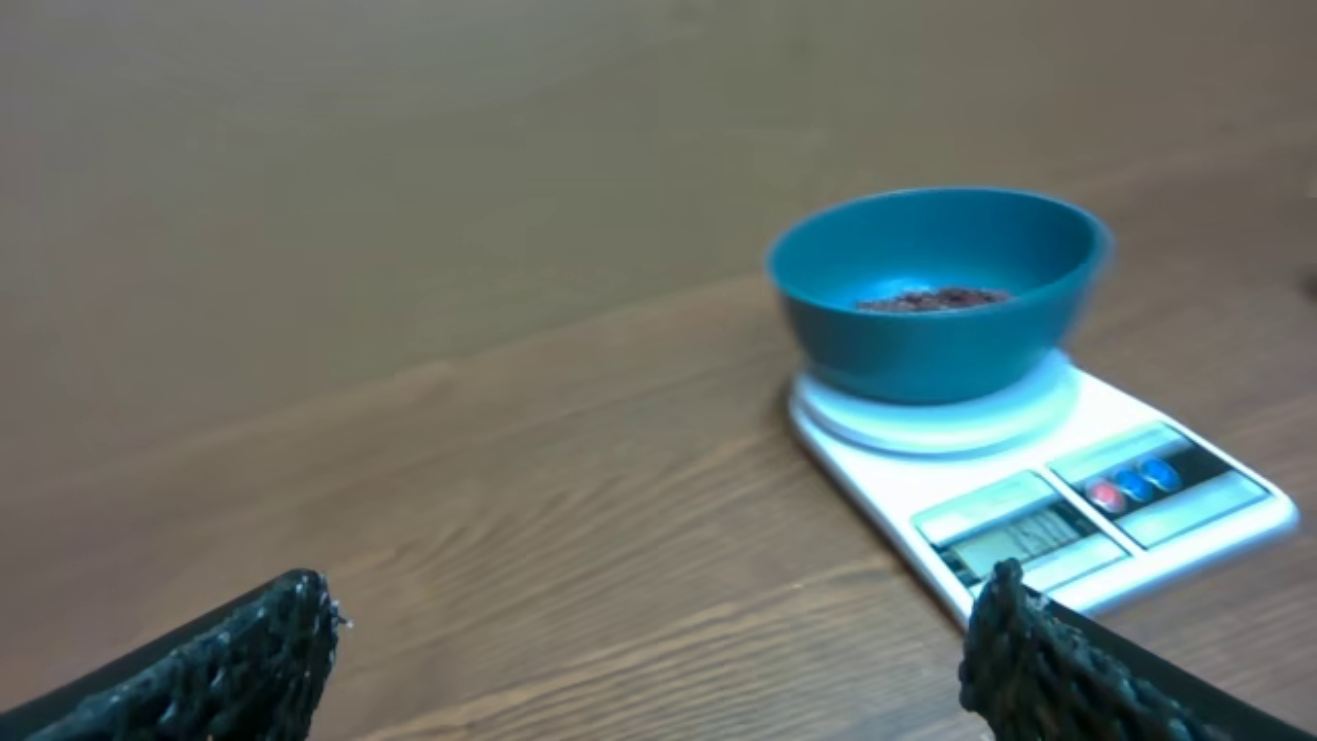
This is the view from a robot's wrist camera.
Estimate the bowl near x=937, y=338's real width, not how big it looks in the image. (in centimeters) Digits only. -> 13.7
